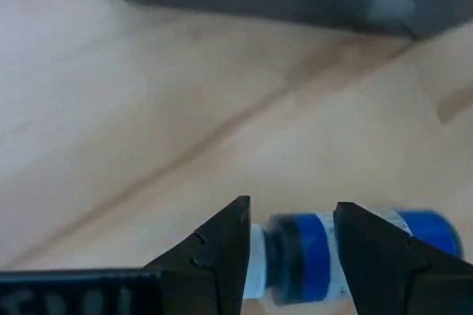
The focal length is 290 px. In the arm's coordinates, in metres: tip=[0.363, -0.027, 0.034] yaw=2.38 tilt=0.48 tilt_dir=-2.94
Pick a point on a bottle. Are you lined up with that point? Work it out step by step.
Bottle: at (299, 256)
Where the gripper would land: (274, 203)
Gap right in the picture ≈ 0.001 m
Gap up in the picture ≈ -0.017 m
Picture right, in the arm's axes = (cos(yaw), sin(yaw)) = (cos(2.38), sin(2.38)) = (-0.724, 0.690)
Picture up, in the arm's axes = (-sin(yaw), cos(yaw)) = (-0.690, -0.724)
Move = gap right · picture right + gap up · picture up = 0.001 · (-0.724, 0.690) + (-0.017) · (-0.690, -0.724) = (0.011, 0.013) m
Target = tip + move = (0.363, -0.027) + (0.011, 0.013) = (0.374, -0.014) m
Distance to move = √(0.011² + 0.013²) = 0.017 m
Lined up (within 0.02 m)? 0.017 < 0.02, so yes
